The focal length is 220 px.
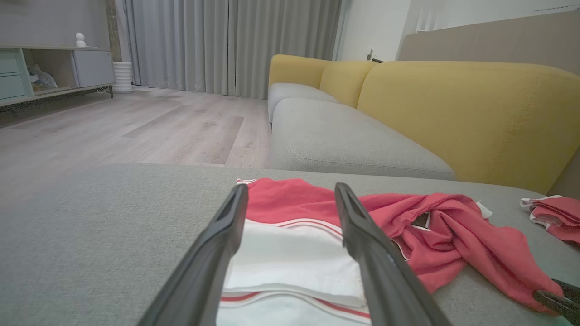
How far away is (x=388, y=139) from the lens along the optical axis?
0.791 m

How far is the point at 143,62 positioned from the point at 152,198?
12.374 feet

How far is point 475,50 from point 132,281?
1537mm

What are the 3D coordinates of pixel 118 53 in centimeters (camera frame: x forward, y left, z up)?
(249.6, 201.0, 140.1)

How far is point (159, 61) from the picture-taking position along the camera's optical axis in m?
3.125

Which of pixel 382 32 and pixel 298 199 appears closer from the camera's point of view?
pixel 298 199

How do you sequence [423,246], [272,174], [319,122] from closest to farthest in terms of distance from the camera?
[423,246]
[272,174]
[319,122]

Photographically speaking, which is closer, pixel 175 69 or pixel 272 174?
pixel 272 174

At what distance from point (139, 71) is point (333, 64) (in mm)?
2779

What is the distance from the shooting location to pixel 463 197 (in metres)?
0.289

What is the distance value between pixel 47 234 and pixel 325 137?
2.118ft

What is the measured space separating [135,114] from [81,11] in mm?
1436

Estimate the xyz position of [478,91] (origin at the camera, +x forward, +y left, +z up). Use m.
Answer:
(0.711, -0.620, 0.272)

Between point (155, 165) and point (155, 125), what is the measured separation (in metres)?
1.587

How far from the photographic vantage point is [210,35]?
10.051 ft

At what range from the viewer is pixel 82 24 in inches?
85.36

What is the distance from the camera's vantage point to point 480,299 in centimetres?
20.6

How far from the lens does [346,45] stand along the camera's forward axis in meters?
2.788

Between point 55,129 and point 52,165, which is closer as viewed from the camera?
point 52,165

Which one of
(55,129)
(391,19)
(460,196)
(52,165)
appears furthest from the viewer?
(391,19)

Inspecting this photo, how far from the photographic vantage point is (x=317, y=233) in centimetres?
21.7

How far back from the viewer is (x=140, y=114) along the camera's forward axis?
191.9cm

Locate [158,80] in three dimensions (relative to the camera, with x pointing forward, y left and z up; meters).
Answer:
(3.225, 1.963, 1.372)
